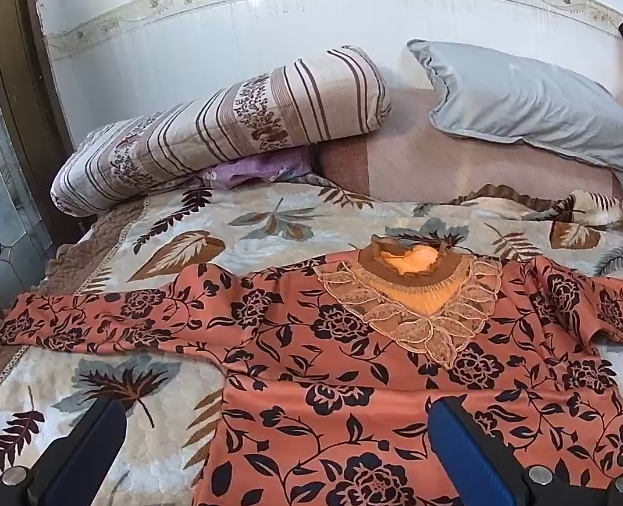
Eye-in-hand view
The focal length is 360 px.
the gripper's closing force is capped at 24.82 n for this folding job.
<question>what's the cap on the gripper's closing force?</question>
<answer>24.82 n</answer>
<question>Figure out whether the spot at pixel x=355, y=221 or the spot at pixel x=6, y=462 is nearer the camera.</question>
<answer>The spot at pixel x=6, y=462.</answer>
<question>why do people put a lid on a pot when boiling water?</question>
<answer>it traps the heat so the water boils faster.</answer>
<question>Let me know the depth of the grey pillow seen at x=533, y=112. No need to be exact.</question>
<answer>559 mm.</answer>
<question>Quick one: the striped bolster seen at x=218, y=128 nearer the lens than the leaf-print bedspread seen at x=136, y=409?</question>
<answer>Nope.</answer>
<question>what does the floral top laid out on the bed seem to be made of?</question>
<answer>some kind of fabric</answer>
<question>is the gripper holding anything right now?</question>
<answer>no, its jaws are open and it isn't holding anything.</answer>
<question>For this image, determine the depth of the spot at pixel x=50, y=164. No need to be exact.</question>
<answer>898 mm.</answer>
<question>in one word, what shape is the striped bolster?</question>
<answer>cylindrical</answer>
